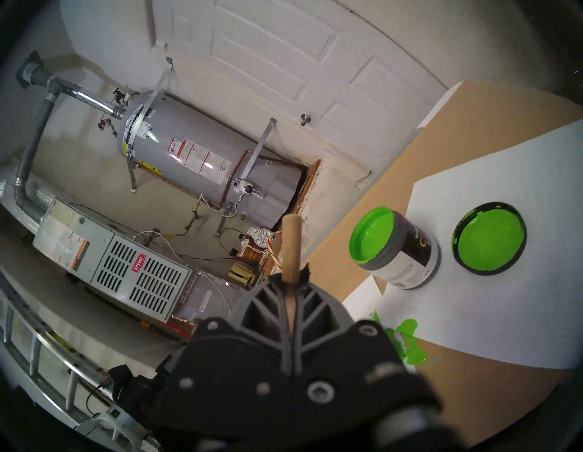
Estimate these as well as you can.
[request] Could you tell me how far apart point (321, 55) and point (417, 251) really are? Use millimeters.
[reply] 1181 mm
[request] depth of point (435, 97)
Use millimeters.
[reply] 945 mm
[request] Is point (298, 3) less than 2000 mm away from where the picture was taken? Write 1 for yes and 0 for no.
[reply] 1
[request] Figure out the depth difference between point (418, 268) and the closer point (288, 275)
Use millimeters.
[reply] 99 mm
